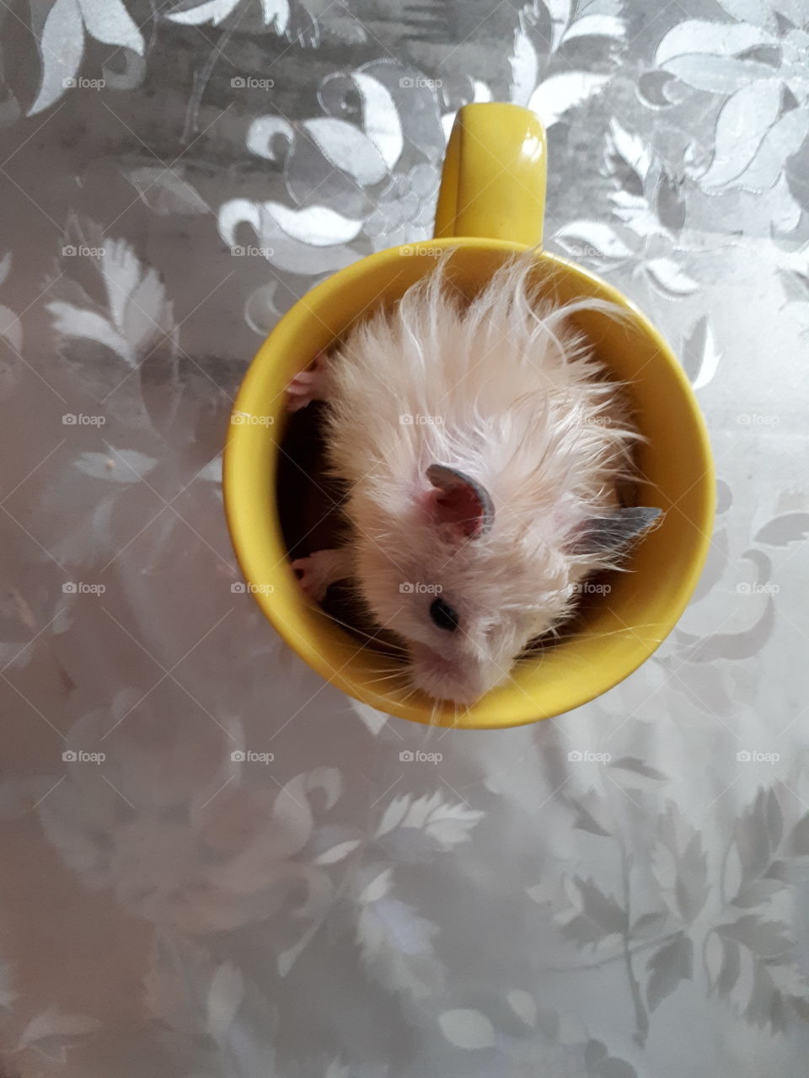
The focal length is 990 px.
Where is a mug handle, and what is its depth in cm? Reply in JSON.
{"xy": [494, 175], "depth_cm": 18.2}
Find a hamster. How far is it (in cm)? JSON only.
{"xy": [472, 472], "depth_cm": 18.9}
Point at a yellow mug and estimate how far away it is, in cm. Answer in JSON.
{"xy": [629, 349], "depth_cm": 19.7}
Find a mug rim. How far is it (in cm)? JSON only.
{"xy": [308, 646], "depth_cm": 18.2}
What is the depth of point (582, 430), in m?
0.20
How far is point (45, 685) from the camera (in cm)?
24.7
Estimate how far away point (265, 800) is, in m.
0.25
